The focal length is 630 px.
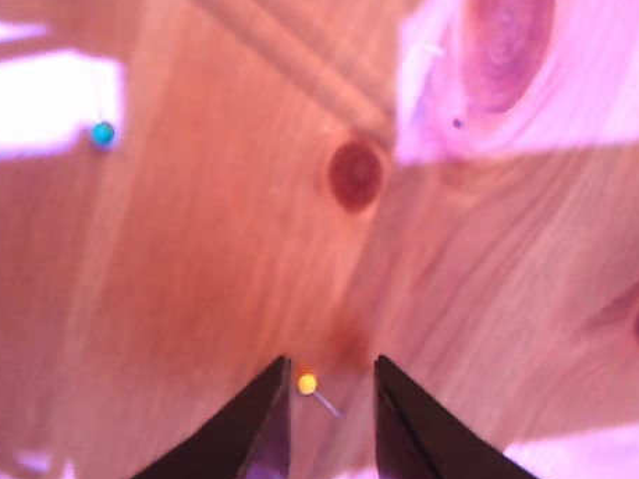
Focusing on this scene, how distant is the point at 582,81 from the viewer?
128 mm

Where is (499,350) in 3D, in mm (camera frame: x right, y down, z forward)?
(40, 25, 141)

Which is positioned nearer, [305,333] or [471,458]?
[471,458]

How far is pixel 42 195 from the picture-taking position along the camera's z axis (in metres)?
0.114

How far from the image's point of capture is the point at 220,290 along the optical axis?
12.5 centimetres

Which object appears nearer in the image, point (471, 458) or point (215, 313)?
point (471, 458)

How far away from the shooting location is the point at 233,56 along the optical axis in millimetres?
114

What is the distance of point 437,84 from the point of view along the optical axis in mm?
123

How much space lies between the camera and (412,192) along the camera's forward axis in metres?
0.128

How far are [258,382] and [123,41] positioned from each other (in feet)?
0.214

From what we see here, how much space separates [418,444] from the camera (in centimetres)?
9.3

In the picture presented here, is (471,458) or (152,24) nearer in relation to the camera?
(471,458)

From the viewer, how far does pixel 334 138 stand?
0.122 m

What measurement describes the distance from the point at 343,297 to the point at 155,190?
43 millimetres

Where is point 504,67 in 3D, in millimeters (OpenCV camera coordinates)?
(36, -34, 124)

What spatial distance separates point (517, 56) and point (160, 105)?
69 millimetres

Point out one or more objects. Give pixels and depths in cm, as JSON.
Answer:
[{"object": "counter", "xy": [536, 326], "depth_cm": 14.1}, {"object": "green pin", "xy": [102, 134], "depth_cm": 11.3}, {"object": "yellow pin", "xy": [306, 385], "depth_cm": 13.3}]

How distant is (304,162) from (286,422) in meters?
0.049
